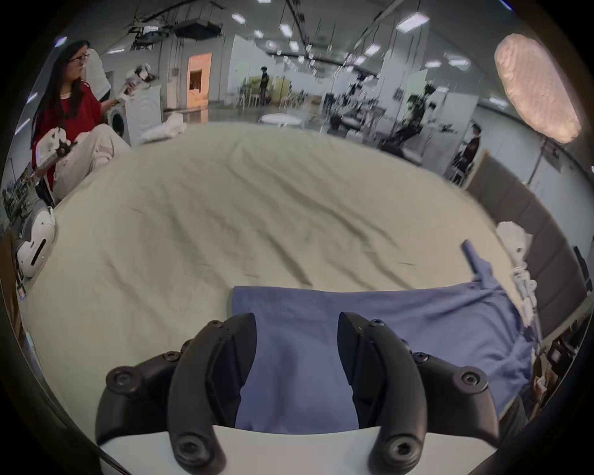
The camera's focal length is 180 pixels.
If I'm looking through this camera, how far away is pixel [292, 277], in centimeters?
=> 20.4 centimeters.
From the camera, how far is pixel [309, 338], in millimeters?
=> 160 millimeters.
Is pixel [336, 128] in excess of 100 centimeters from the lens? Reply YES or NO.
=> YES.
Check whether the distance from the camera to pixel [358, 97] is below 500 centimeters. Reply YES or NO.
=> YES.
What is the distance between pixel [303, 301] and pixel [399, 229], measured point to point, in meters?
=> 0.252 meters.
